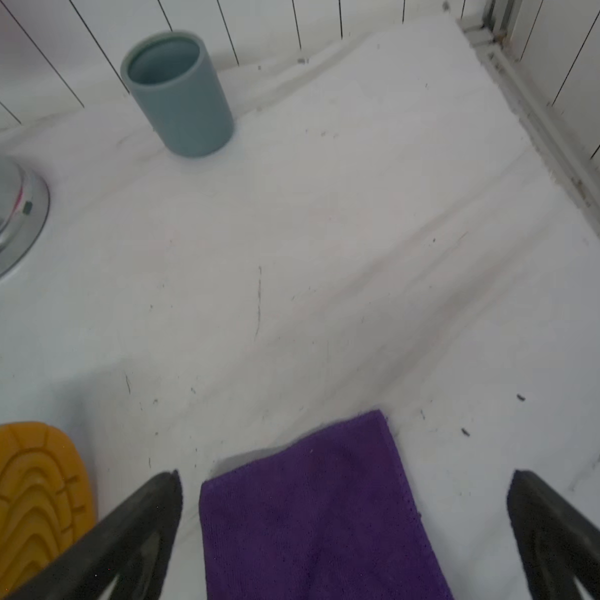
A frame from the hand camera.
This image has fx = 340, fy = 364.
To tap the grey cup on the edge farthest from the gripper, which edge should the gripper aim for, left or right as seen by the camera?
left
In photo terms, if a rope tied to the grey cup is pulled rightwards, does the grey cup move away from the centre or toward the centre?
toward the centre
